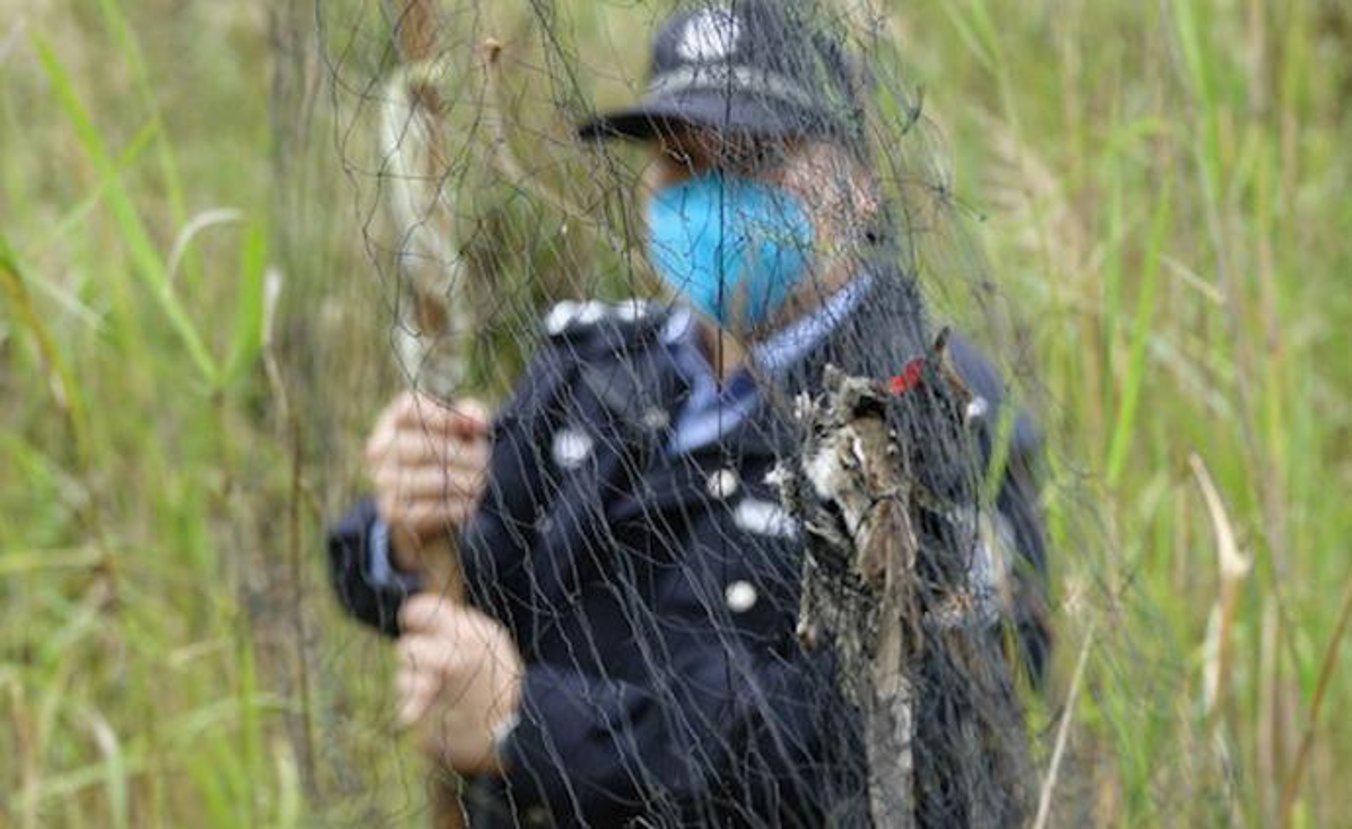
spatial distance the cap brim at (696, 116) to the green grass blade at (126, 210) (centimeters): 128.6
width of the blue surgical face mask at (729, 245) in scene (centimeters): 13.3
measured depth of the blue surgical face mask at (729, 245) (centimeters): 274.3
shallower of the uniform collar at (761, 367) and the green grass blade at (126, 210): uniform collar
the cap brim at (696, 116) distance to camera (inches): 109.7
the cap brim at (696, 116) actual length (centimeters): 18.6
